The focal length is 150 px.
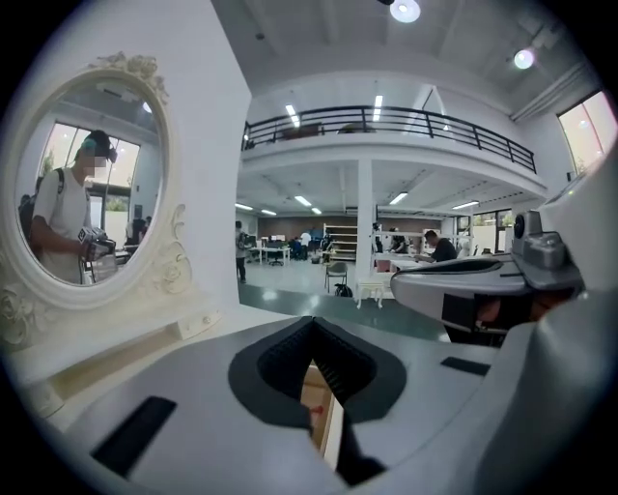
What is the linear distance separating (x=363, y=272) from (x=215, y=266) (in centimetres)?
217.1

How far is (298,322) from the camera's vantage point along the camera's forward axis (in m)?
0.095

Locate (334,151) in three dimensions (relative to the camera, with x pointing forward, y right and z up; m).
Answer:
(2.253, 0.432, 1.637)

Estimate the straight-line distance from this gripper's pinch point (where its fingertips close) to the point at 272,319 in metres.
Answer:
0.467

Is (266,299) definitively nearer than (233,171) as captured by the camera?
No

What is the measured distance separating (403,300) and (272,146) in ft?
10.377

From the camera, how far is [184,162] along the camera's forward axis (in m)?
0.384

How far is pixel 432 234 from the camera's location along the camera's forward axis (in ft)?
6.174

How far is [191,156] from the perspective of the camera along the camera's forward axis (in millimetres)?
410

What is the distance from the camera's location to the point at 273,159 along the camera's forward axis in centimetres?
252.6

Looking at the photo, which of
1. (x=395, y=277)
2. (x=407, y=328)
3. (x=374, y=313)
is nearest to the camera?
(x=395, y=277)

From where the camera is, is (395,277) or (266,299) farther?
(266,299)

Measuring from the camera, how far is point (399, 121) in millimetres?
1968

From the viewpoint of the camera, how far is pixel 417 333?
4.246 feet

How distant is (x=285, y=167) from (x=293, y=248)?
275.9 centimetres

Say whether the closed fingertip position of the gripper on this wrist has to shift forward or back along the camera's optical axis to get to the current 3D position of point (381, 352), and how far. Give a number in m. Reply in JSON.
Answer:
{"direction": "back", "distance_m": 0.053}

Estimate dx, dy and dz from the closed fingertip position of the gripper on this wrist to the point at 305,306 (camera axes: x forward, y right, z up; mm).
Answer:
(2095, -72, -918)

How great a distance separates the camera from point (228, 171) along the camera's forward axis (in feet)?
2.143

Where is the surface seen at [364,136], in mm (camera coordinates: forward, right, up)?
(2020, 916, 1821)

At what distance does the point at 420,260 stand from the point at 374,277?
83.3cm

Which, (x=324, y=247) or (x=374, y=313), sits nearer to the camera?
(x=374, y=313)

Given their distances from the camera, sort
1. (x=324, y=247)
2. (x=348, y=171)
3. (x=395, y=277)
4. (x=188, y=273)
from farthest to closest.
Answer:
1. (x=324, y=247)
2. (x=348, y=171)
3. (x=188, y=273)
4. (x=395, y=277)

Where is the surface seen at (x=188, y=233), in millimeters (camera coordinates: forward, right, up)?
(445, -443, 45)

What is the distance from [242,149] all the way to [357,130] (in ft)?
7.814

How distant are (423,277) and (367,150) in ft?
9.041

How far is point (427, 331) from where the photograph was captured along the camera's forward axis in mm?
1290

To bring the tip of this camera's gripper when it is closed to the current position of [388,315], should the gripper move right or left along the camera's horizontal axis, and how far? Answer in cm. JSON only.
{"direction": "right", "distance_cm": 107.3}
